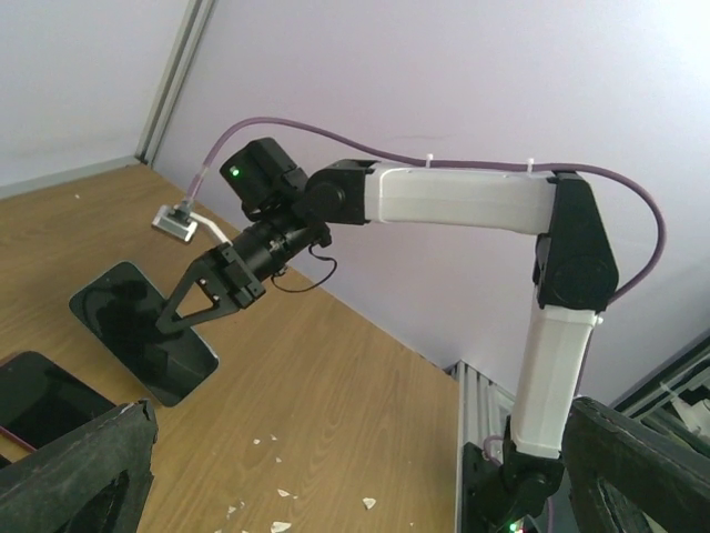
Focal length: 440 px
The depth of the phone at (119,305) is 422 millimetres.
In the photo, the phone at (119,305) is found to the left of the gripper.
